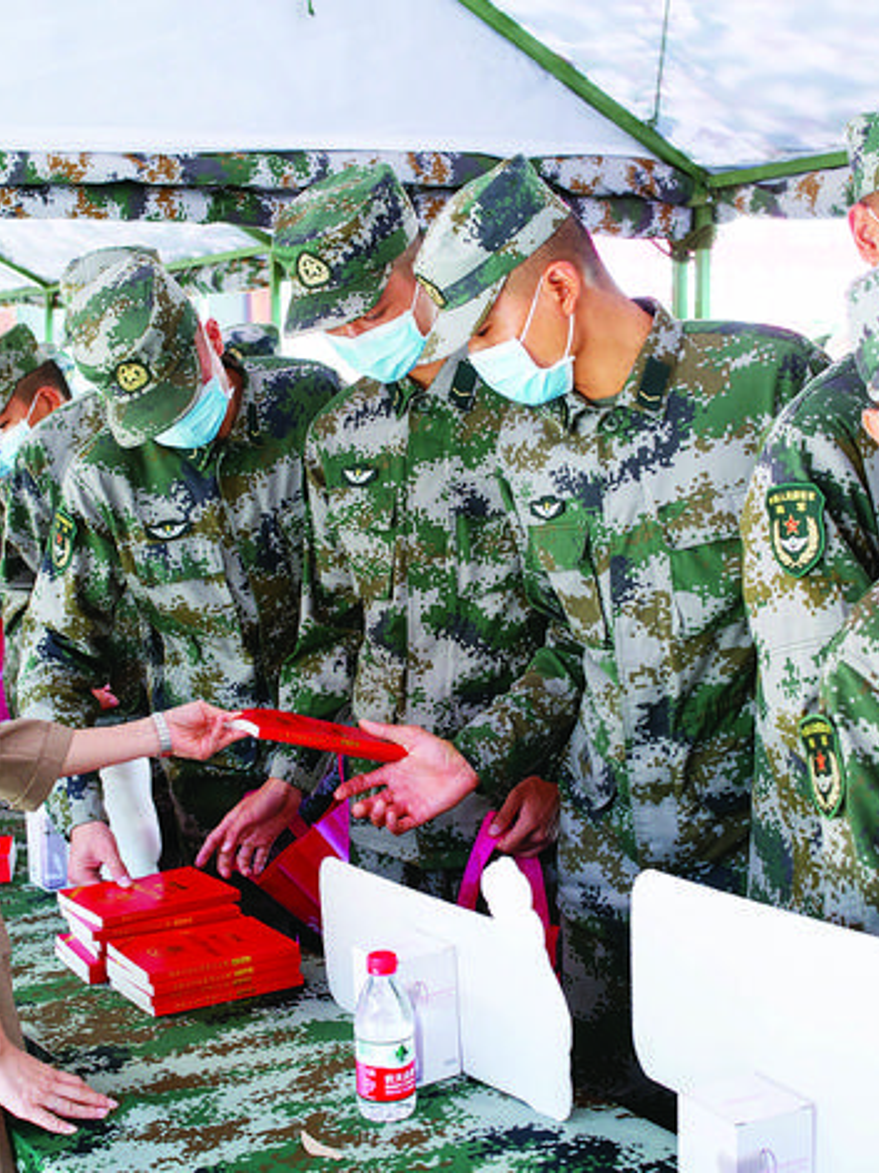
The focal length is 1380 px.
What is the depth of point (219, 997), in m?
2.171
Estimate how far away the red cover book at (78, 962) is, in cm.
234.4
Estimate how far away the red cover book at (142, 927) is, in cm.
236.3
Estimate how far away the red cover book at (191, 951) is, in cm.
222.3
